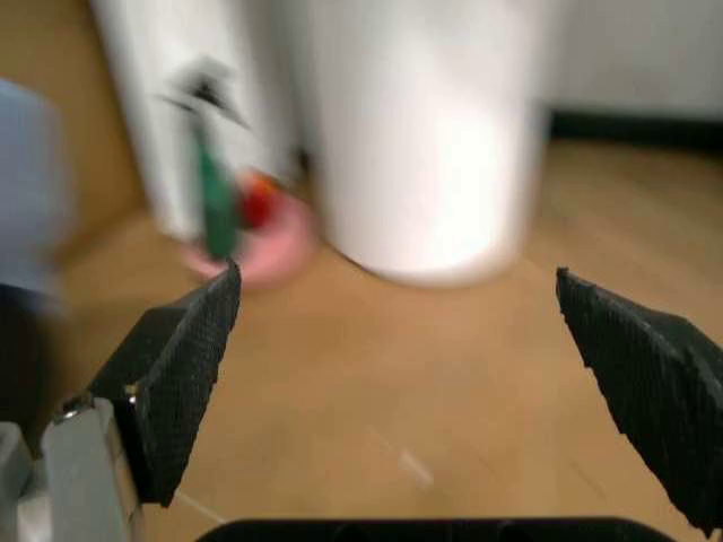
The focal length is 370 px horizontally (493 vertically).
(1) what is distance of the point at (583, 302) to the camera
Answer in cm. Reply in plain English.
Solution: The image puts the point at (583, 302) at a depth of 9.8 cm.
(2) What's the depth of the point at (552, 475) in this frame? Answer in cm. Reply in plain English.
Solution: The point at (552, 475) appears at a camera distance of 33.3 cm.
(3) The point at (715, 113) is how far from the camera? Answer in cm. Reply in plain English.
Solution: Seen from the camera, the point at (715, 113) lies at a depth of 73.0 cm.
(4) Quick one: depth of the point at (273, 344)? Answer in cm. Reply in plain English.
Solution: Seen from the camera, the point at (273, 344) lies at a depth of 46.4 cm.
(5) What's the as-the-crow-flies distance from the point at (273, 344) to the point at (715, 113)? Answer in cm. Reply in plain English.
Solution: The distance separating the point at (273, 344) and the point at (715, 113) is roughly 93.1 cm.
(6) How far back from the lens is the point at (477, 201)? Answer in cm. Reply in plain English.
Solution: The point at (477, 201) sits 49.3 cm from the camera.
